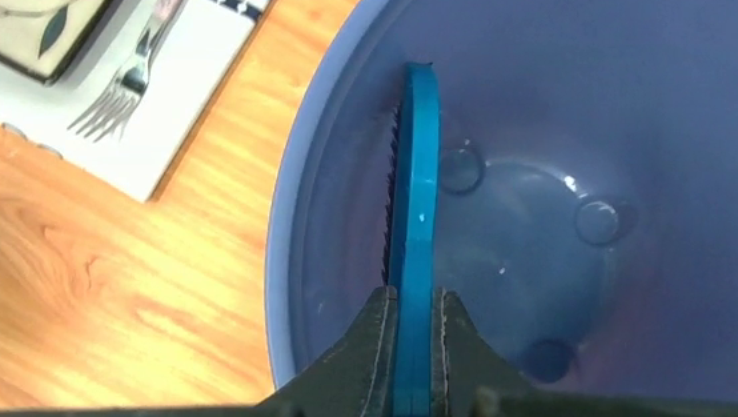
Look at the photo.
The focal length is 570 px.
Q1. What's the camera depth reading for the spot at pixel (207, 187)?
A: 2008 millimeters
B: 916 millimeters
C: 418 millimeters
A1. C

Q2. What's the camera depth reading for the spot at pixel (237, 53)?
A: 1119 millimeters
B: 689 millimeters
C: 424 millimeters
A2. C

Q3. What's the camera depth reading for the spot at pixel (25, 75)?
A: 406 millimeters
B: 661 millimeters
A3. A

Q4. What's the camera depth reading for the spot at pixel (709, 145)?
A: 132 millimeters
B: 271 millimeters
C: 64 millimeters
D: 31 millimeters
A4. B

